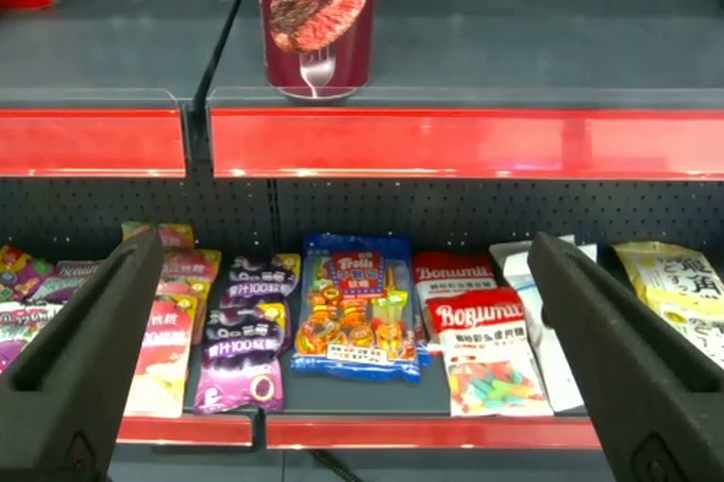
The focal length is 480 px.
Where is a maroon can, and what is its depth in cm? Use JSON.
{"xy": [319, 29], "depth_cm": 25.5}
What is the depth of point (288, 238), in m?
0.781
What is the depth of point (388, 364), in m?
0.607
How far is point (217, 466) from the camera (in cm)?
89.9
